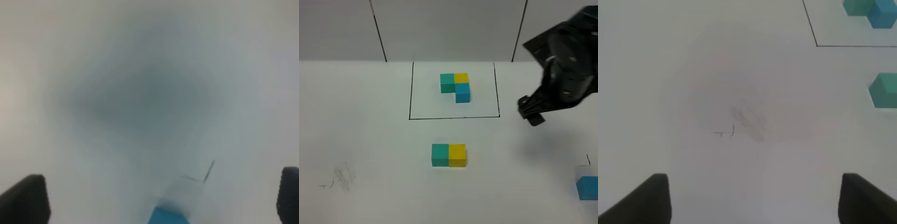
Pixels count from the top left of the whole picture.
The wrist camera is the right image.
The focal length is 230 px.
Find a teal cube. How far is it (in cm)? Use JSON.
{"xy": [884, 90], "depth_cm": 36.6}
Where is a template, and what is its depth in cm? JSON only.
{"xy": [818, 44], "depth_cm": 46.5}
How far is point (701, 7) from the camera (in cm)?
51.0
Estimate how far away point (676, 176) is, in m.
0.307
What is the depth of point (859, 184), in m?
0.088
